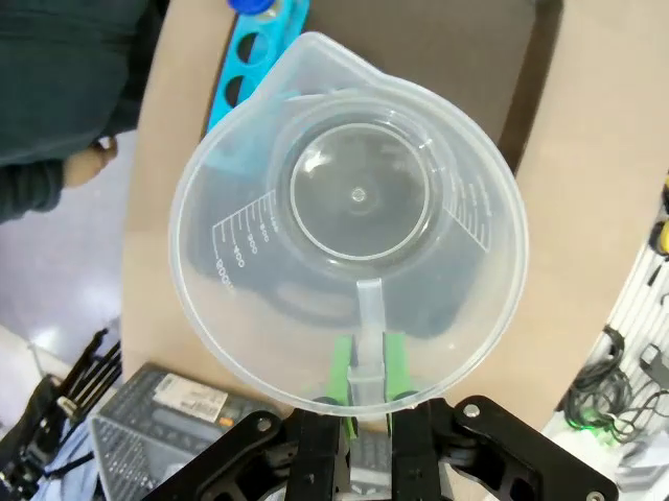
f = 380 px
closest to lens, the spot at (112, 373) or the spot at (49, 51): The spot at (49, 51)
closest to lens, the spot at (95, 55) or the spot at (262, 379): The spot at (262, 379)
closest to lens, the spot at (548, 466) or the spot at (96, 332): The spot at (548, 466)
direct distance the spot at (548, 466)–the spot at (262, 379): 8 cm
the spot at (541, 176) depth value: 34 cm
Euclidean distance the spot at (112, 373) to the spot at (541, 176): 127 cm
